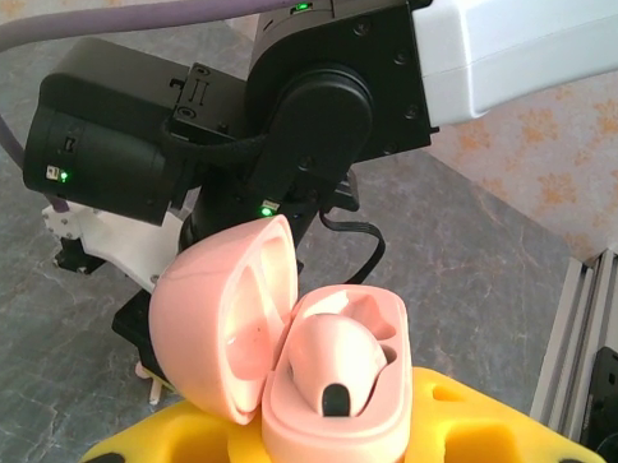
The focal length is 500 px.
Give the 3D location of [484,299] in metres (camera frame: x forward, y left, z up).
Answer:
(0.529, -0.187, -0.072)

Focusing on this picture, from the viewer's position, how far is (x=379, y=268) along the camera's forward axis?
50.9 centimetres

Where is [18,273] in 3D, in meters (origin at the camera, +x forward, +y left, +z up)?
(0.379, 0.214, -0.031)

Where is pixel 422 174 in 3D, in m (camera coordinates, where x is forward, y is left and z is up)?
(0.667, -0.152, 0.077)

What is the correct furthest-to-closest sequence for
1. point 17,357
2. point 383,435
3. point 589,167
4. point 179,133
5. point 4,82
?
1. point 589,167
2. point 4,82
3. point 17,357
4. point 179,133
5. point 383,435

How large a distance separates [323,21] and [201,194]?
0.109 metres

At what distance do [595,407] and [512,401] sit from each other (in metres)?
0.090

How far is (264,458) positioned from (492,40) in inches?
6.18

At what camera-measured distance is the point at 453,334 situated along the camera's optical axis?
1.567 feet

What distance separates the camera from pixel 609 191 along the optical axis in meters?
0.656

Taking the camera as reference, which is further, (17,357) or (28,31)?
(17,357)

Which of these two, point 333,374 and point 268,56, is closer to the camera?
point 333,374

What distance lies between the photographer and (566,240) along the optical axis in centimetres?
71.7

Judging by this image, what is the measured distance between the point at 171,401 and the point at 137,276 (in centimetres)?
11.4

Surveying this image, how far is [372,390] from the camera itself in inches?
2.73

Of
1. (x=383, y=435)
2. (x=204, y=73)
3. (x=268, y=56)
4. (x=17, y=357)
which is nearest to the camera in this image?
(x=383, y=435)

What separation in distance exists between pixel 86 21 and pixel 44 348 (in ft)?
0.839

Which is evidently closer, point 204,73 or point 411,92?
point 411,92

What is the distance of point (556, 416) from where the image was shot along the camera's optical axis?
45.8 cm

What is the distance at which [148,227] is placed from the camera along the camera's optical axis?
0.302 meters

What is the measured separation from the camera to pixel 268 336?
0.255 feet

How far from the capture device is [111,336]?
36.8 centimetres

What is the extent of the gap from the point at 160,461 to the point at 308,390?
20mm
